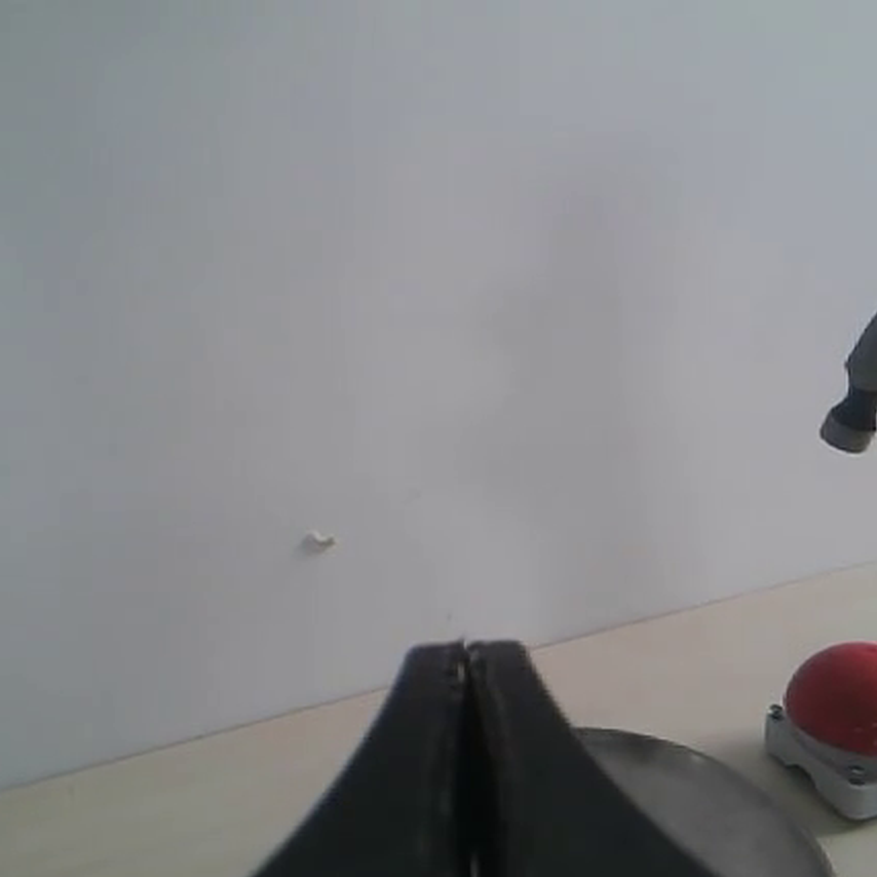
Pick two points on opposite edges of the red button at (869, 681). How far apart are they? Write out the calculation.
Actual span ≈ 6.5 cm
Edge pixels: (869, 643), (869, 754)
Apparent span = 754 - 643 = 111 px
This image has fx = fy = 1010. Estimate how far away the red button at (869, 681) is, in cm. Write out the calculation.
Distance from the camera = focal length · actual span / apparent span = 1010 · 6.5 / 111 = 59.1 cm
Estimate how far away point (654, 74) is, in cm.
65.5
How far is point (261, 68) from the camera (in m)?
0.577
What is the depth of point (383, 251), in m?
0.632
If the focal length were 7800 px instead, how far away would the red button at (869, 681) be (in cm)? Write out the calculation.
Distance from the camera = focal length · actual span / apparent span = 7800 · 6.5 / 111 = 456.8 cm
